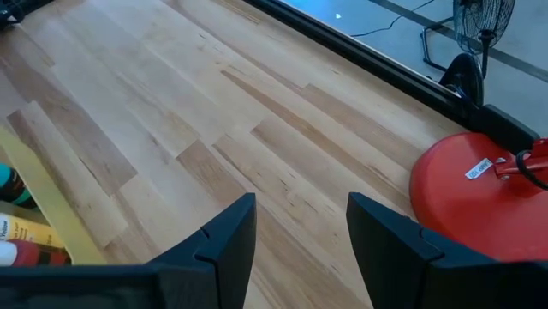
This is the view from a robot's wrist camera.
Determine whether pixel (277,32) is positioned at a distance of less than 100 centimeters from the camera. Yes
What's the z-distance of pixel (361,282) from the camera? In this image, the depth of pixel (361,282) is roughly 27.1 centimeters.
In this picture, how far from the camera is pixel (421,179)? Seen from the camera, pixel (421,179) lies at a depth of 29.3 centimeters.
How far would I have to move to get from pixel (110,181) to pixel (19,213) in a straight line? Pixel (110,181) and pixel (19,213) sit about 10.4 centimeters from each other.
